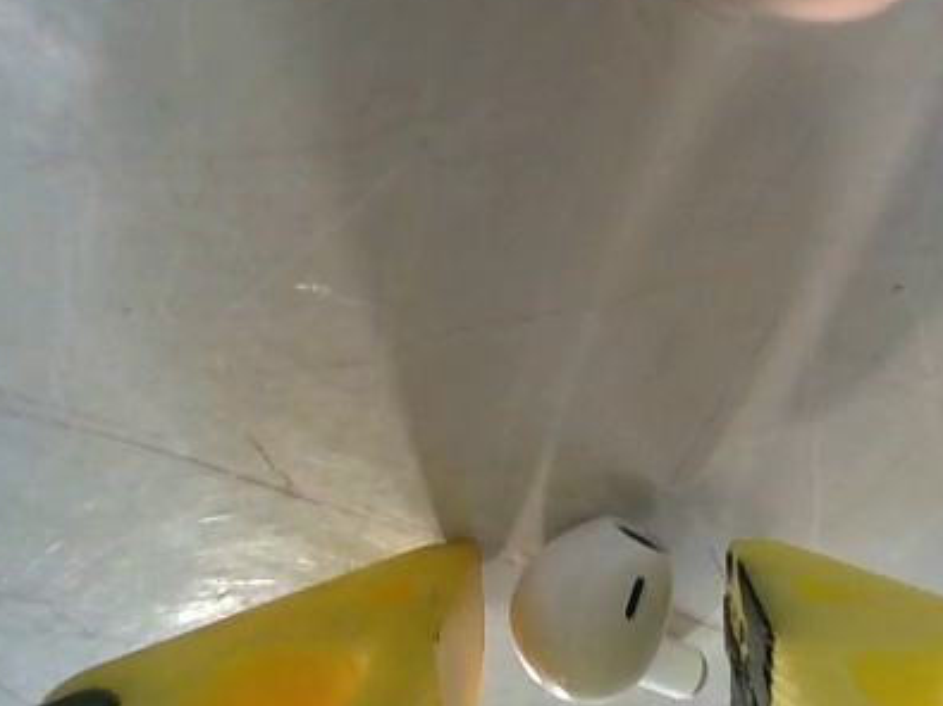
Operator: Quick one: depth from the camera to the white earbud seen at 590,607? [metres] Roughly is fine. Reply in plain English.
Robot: The distance from the camera to the white earbud seen at 590,607 is 0.09 m.
